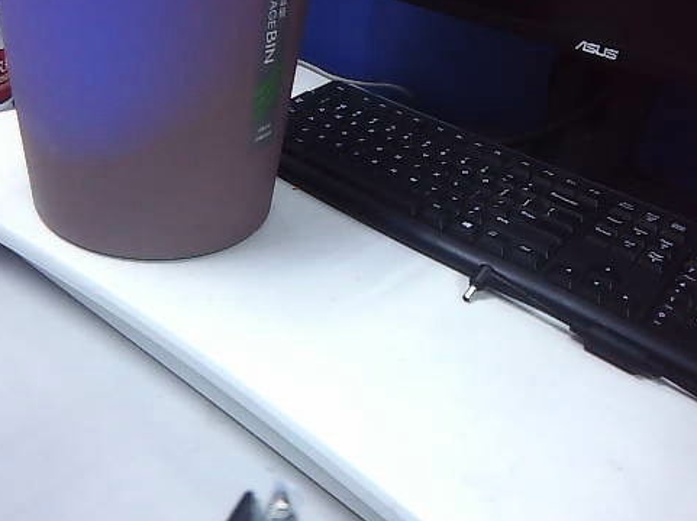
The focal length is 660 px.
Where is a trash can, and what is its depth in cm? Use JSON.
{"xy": [157, 58], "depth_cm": 34.3}
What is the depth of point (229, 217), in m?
0.432
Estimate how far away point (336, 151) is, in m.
0.545
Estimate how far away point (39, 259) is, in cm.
42.6
